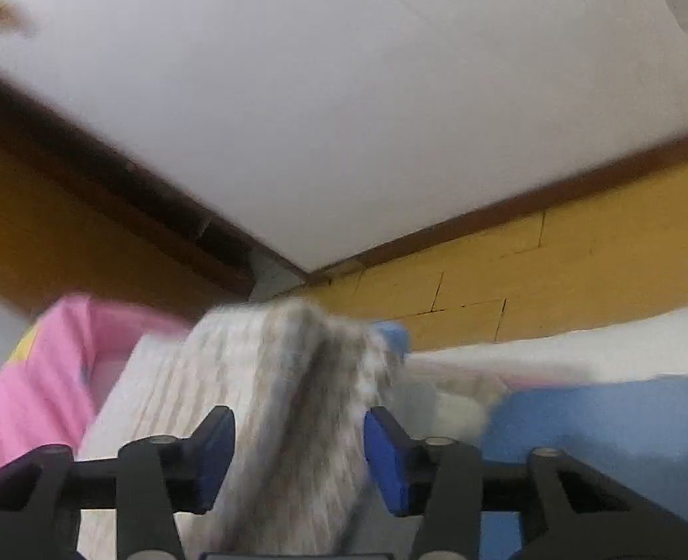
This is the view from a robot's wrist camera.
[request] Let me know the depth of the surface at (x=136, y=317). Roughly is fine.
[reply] Somewhere near 71 centimeters.
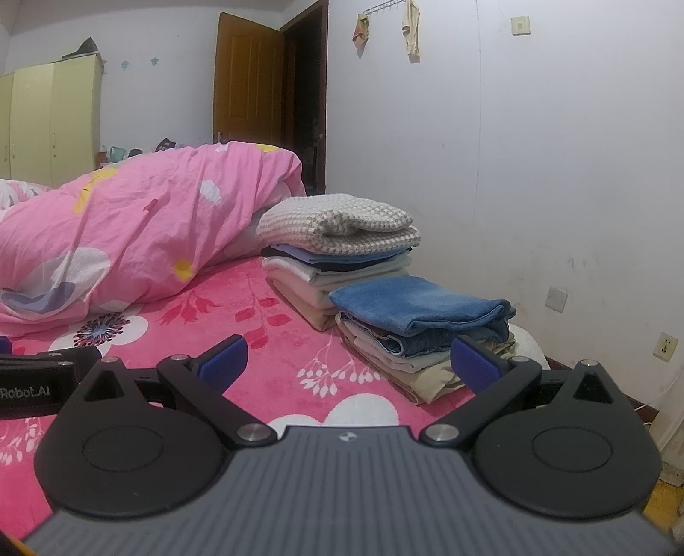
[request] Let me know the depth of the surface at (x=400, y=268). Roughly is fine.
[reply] Somewhere near 62 centimeters.
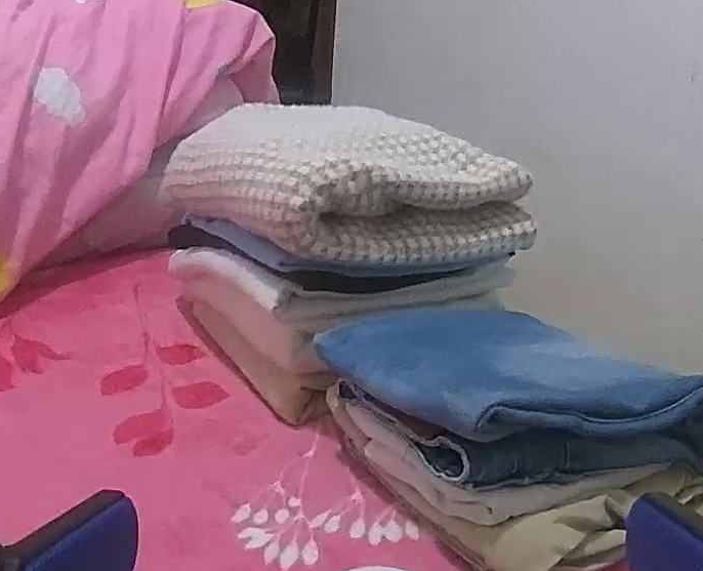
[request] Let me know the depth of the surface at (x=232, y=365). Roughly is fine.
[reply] Somewhere near 70 centimeters.
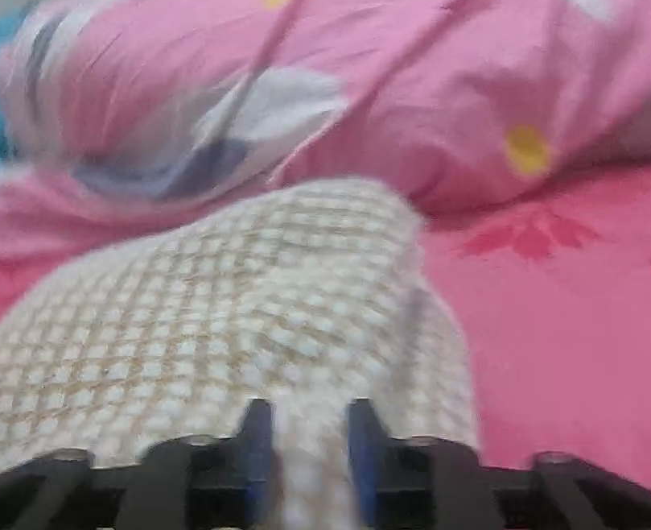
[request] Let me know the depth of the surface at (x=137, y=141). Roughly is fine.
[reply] Somewhere near 59 centimeters.
